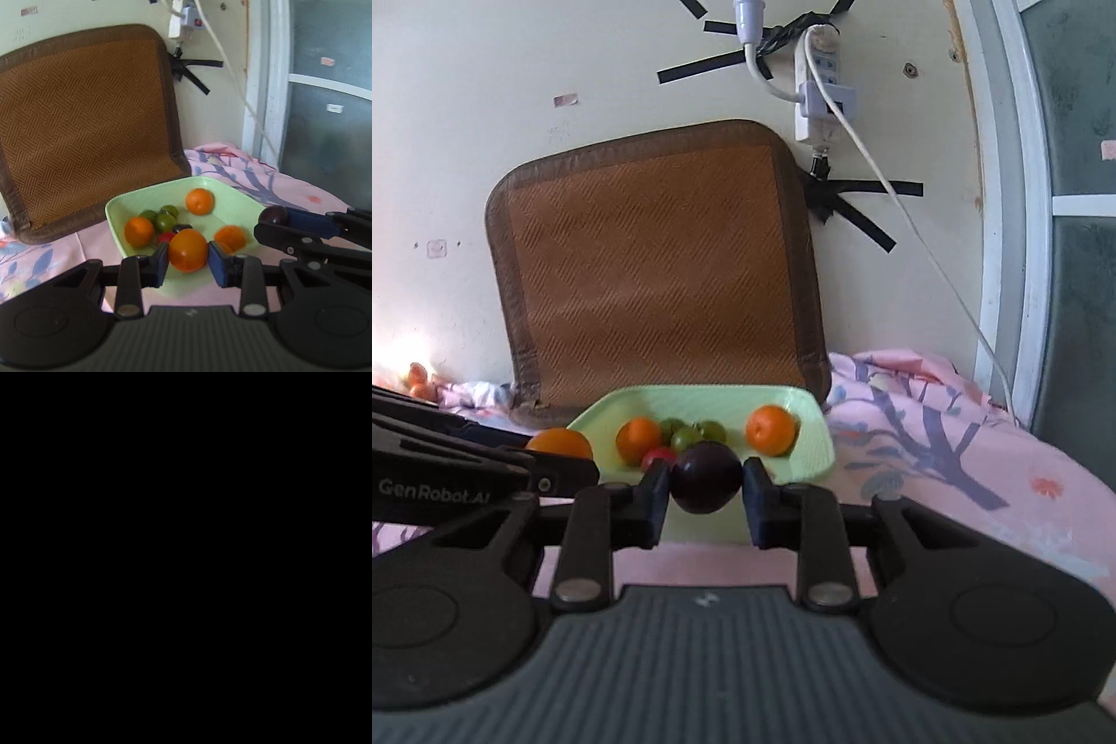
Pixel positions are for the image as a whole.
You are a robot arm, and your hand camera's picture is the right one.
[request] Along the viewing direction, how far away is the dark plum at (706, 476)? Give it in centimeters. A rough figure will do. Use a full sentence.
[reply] Along the camera's viewing axis, the dark plum at (706, 476) is 13 cm out.
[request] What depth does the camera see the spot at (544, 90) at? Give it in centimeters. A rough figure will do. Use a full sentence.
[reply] The z-distance from the camera to the spot at (544, 90) is 41 cm.
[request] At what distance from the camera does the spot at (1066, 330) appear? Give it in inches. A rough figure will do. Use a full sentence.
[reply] The spot at (1066, 330) is at a depth of 16 in.
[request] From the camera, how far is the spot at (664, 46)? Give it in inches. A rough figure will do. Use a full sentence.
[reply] The depth of the spot at (664, 46) is 16 in.
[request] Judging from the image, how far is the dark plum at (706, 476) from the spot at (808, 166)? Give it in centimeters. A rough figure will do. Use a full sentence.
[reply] Measured point to point, the dark plum at (706, 476) and the spot at (808, 166) are 44 cm apart.
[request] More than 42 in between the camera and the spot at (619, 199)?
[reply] No
